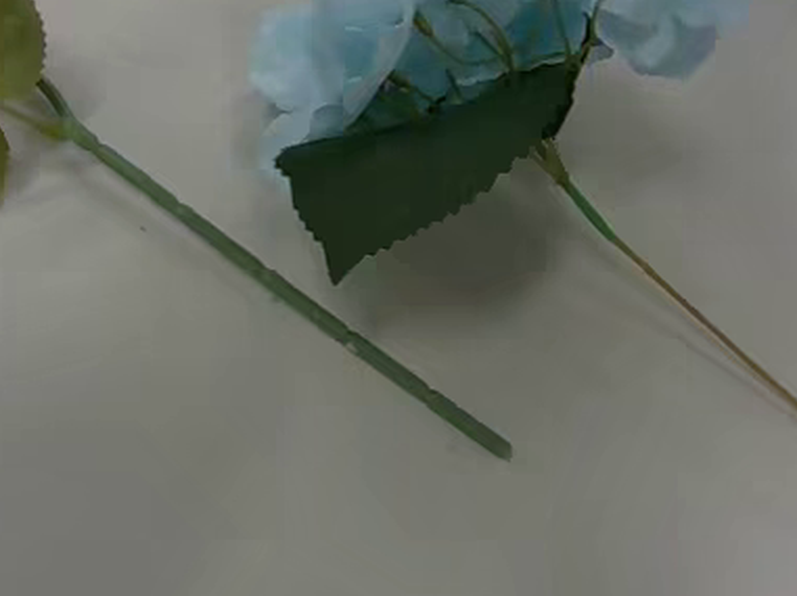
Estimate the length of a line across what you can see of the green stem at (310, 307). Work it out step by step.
Actual span ≈ 18.4 cm
Edges: (50, 103), (501, 457)
Span in pixels = sqrt((501 - 50)^2 + (457 - 103)^2) = 573 px
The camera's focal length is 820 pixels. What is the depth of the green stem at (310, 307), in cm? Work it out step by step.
Depth = focal length * actual span / span in pixels = 820 * 18.4 / 573 = 26.3 cm
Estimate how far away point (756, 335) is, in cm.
34.1
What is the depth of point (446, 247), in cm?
30.1
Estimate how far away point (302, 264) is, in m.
0.27
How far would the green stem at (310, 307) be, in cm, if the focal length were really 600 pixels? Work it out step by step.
Depth = focal length * actual span / span in pixels = 600 * 18.4 / 573 = 19.3 cm
